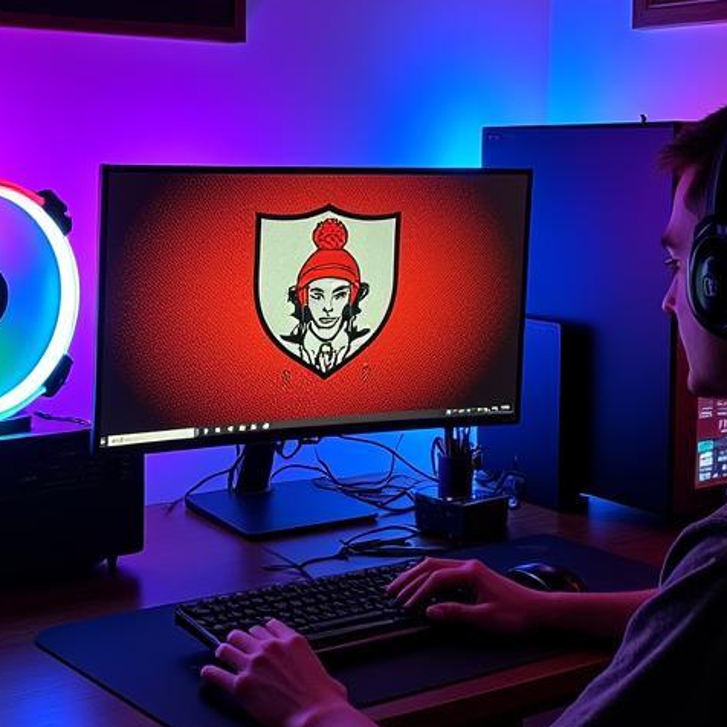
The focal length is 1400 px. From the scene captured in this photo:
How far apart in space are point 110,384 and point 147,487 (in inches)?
16.9

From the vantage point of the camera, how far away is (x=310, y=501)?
2116mm

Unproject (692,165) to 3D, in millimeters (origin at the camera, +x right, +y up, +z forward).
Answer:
(304, 184, 1311)

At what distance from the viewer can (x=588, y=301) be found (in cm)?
219

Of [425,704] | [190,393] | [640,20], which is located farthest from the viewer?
[640,20]

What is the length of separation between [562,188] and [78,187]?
762mm

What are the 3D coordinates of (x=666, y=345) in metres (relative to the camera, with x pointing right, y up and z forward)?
(0.43, 0.03, 2.04)

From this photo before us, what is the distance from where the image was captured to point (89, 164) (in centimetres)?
207

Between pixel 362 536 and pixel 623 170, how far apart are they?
2.23 ft

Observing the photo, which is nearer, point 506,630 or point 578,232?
point 506,630

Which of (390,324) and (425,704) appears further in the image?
(390,324)

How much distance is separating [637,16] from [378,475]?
934 mm

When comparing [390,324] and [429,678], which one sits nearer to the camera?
[429,678]

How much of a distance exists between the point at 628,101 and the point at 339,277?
0.84m

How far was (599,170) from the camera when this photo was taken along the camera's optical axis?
7.11 feet

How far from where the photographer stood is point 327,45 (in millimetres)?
2325

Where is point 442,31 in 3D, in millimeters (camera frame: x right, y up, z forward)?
(141, 594, 2484)

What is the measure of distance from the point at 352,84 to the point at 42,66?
1.92 feet

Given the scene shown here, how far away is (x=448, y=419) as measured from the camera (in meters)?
2.12

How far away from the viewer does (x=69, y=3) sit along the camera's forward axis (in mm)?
1985

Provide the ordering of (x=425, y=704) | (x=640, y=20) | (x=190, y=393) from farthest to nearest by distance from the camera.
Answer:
(x=640, y=20) → (x=190, y=393) → (x=425, y=704)

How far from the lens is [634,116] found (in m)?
2.54

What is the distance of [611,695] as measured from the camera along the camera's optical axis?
106cm
